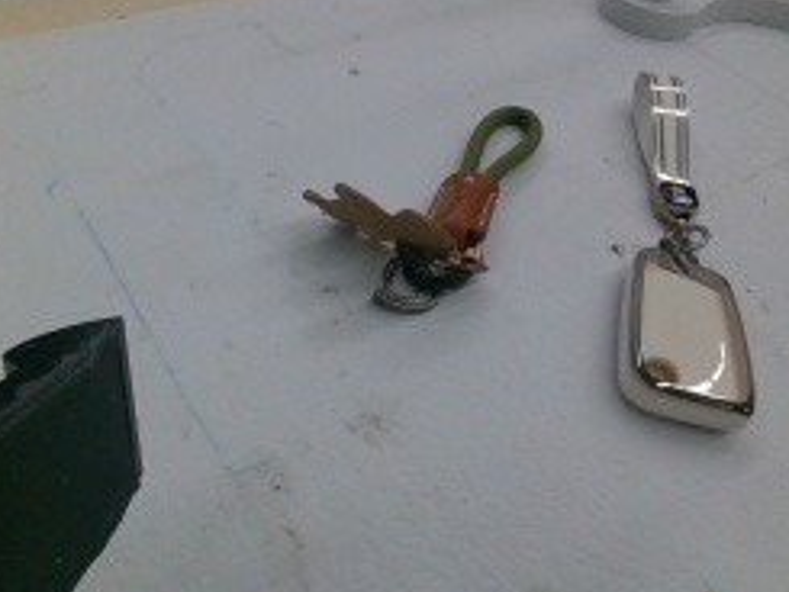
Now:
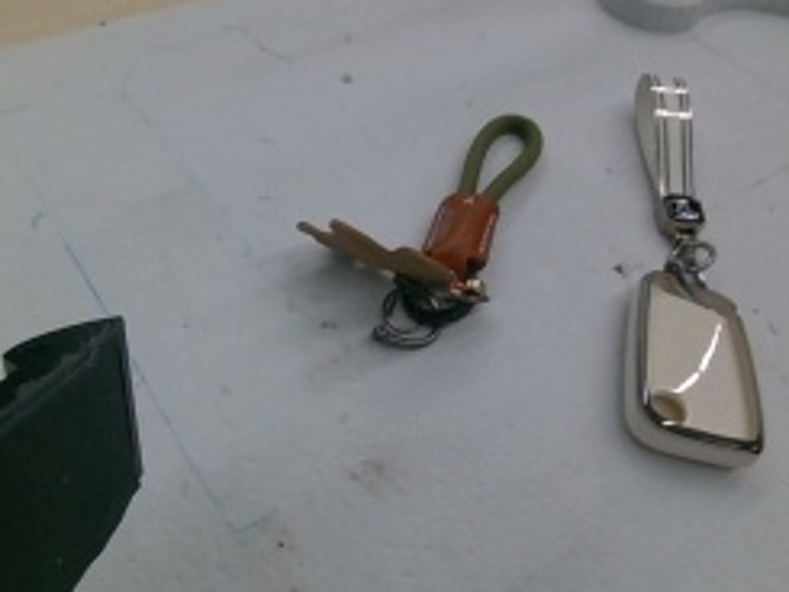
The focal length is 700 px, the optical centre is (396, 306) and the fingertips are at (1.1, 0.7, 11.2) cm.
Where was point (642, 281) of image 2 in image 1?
[636, 258]
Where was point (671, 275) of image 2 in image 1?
[665, 252]
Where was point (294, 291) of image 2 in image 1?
[298, 258]
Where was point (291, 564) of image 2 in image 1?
[287, 506]
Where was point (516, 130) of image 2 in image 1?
[517, 121]
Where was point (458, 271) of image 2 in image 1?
[458, 239]
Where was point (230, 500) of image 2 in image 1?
[229, 445]
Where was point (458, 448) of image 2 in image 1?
[455, 405]
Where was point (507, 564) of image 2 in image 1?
[500, 513]
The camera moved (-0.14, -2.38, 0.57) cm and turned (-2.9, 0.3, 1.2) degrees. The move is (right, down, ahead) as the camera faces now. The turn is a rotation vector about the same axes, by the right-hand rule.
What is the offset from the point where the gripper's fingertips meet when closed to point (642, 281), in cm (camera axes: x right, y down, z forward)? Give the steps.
Match in image 1: (636, 258)
Lens distortion: small
Corrected for the turn = (636, 258) rotated by (2.9, -0.3, -1.2) degrees = (632, 217)
Parallax in y = 217 − 281 = -64 px
Pixels from centre = 217 − 306 = -89 px
Depth = (focal length × move down − pixels from centre × move ahead) ÷ parallax = (700 × (-2.38) − (-89) × 0.57) ÷ (-64) = (-1666 − (-50.73)) ÷ (-64) = -1615.27 ÷ (-64) = 25.2 cm
Right of the camera = (x − centre x) × depth ÷ focal length = (642 − 396) × 25.2 ÷ 700 = 8.9 cm
Down from the camera = (y − centre y) × depth ÷ focal length = (281 − 306) × 25.2 ÷ 700 = -0.9 cm
Offset = (right, down, depth) − fingertips = (8.9, -0.9, 25.2) − (1.1, 0.7, 11.2) = (7.8, -1.6, 14.0) cm
Between the fingers? no
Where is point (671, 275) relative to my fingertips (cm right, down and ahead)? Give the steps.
Match in image 1: (665, 252)
Lens distortion: small
Corrected for the turn = (665, 252) rotated by (2.9, -0.3, -1.2) degrees = (661, 211)
Parallax in y = 211 − 275 = -64 px
Pixels from centre = 211 − 306 = -95 px
Depth = (focal length × move down − pixels from centre × move ahead) ÷ parallax = (700 × (-2.38) − (-95) × 0.57) ÷ (-64) = (-1666 − (-54.15)) ÷ (-64) = -1611.85 ÷ (-64) = 25.2 cm
Right of the camera = (x − centre x) × depth ÷ focal length = (671 − 396) × 25.2 ÷ 700 = 9.9 cm
Down from the camera = (y − centre y) × depth ÷ focal length = (275 − 306) × 25.2 ÷ 700 = -1.1 cm
Offset = (right, down, depth) − fingertips = (9.9, -1.1, 25.2) − (1.1, 0.7, 11.2) = (8.8, -1.8, 14.0) cm
Between the fingers? no
